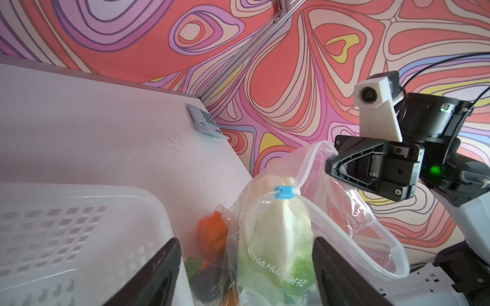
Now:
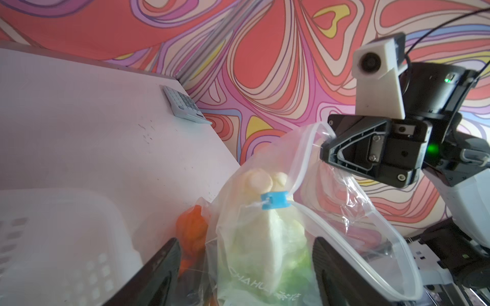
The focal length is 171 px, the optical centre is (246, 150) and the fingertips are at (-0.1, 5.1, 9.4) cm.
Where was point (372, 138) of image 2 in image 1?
[371, 156]
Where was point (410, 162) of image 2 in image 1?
[405, 179]
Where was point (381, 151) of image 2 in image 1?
[379, 169]
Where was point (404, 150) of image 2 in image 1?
[400, 168]
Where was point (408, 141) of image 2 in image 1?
[403, 161]
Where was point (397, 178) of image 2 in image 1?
[395, 192]
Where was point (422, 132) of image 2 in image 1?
[415, 154]
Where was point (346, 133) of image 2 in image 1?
[347, 151]
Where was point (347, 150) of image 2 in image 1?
[350, 166]
